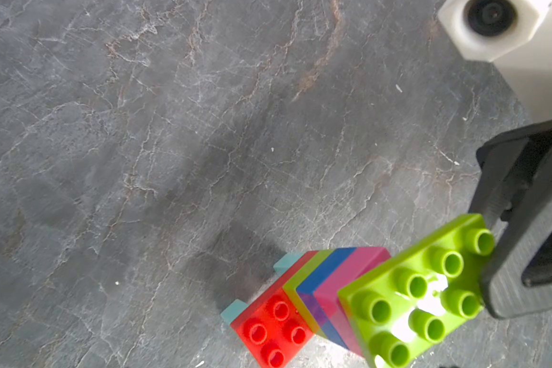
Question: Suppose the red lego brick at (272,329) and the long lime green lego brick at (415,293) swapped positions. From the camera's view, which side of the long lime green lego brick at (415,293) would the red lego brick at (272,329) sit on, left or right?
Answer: right

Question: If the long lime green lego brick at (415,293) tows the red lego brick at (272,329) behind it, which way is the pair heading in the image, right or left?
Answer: right

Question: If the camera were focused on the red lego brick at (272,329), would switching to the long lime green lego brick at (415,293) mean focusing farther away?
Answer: no

